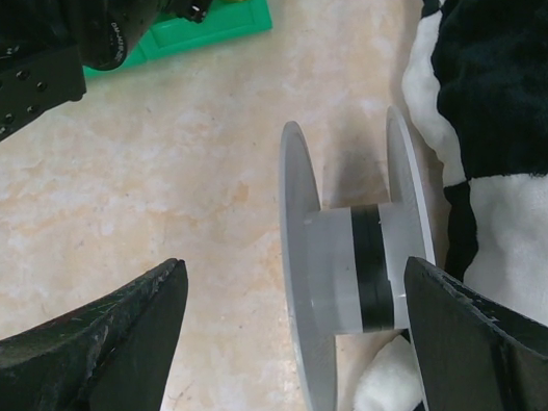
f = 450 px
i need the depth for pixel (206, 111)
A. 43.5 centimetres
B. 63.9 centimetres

A

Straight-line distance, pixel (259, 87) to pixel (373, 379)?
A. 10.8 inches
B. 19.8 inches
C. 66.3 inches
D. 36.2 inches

A

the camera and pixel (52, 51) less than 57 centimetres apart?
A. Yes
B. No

A

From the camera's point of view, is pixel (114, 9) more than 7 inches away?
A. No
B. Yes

B

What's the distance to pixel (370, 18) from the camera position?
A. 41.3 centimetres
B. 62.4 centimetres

A

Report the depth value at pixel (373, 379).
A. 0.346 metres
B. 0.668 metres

A

